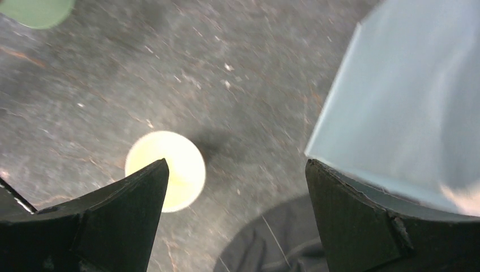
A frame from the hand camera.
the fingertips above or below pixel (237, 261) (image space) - above
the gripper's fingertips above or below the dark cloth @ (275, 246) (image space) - above
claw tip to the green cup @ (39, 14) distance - 379 mm
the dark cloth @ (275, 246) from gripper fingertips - 254 mm
